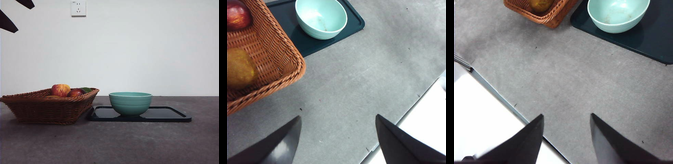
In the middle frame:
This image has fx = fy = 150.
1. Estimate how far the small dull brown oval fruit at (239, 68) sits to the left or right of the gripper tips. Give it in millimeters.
157 mm to the left
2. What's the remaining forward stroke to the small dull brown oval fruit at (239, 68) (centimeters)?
13 cm
